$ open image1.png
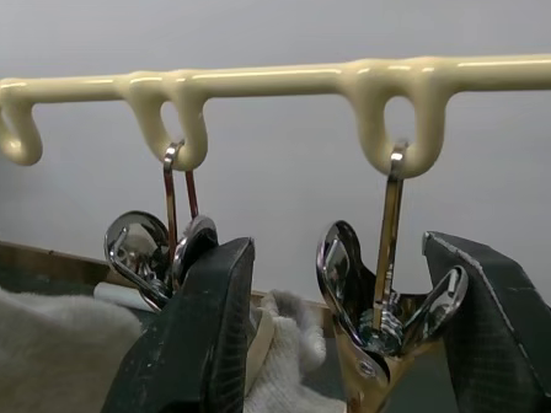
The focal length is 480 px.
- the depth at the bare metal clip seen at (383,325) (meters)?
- About 0.097 m
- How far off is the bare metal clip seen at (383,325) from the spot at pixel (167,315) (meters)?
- About 0.045 m
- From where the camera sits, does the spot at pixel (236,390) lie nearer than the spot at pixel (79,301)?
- Yes
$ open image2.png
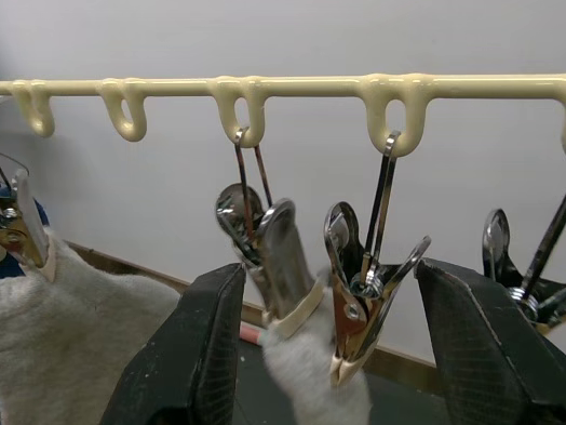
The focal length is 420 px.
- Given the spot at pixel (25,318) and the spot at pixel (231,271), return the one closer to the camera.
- The spot at pixel (231,271)
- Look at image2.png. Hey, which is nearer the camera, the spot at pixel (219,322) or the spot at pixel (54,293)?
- The spot at pixel (219,322)
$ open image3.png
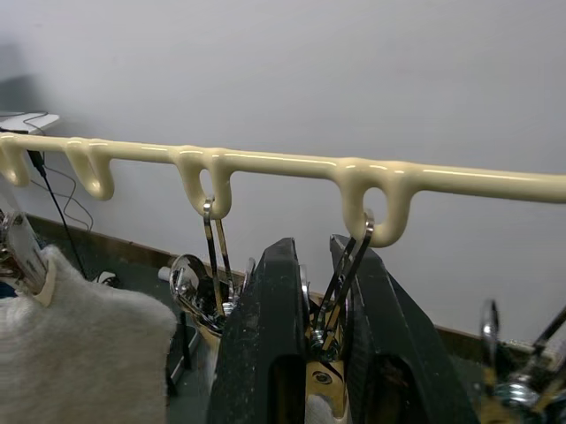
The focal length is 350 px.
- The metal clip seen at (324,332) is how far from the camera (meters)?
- About 0.076 m
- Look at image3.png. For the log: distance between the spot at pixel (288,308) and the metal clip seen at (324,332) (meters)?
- About 0.015 m
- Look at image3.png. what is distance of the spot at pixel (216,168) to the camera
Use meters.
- About 0.092 m
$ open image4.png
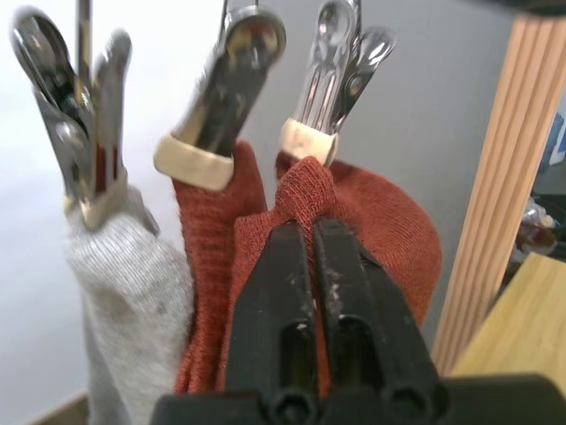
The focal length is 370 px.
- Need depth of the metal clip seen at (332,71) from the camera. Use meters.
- About 0.124 m
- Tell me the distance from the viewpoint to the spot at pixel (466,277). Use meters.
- About 0.477 m
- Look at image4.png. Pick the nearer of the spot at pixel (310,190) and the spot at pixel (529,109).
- The spot at pixel (310,190)
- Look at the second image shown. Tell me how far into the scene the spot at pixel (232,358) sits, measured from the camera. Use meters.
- About 0.086 m
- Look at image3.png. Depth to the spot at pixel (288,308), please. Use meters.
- About 0.066 m
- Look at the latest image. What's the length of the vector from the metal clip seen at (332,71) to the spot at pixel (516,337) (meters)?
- About 0.384 m
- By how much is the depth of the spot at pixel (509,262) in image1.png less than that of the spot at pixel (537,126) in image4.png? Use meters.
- 0.273 m
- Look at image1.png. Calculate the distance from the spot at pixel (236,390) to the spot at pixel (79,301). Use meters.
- About 0.098 m
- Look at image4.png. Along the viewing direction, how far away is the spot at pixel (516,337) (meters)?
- About 0.382 m
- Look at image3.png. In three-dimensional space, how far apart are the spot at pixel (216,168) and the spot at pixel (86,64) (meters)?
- About 0.921 m
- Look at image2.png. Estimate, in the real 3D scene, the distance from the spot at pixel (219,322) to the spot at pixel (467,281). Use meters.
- About 0.049 m
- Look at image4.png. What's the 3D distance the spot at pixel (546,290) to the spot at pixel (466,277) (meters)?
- About 0.089 m
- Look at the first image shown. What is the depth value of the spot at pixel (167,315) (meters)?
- About 0.073 m
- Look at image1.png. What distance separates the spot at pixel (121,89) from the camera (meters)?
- About 0.120 m
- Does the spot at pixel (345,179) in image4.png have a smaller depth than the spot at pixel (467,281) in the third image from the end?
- No
